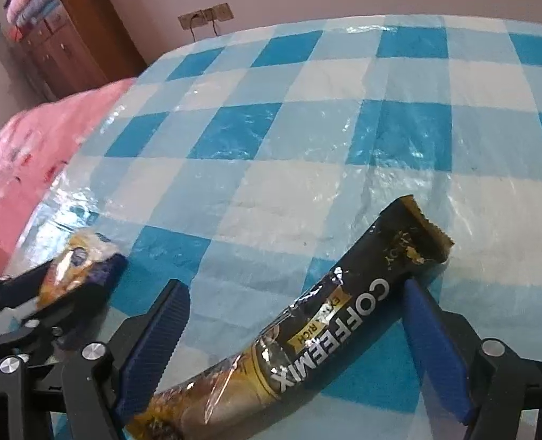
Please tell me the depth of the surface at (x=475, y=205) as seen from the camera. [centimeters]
Looks like 12.8 cm.

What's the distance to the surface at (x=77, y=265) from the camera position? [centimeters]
Looks like 17.8 cm.

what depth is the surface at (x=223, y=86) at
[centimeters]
Somewhere near 26.7 cm.

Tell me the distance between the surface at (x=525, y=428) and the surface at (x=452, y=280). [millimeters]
I'd say 70 mm.

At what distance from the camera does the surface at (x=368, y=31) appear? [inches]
Its depth is about 9.6 in.

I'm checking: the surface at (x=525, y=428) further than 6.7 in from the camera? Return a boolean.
false

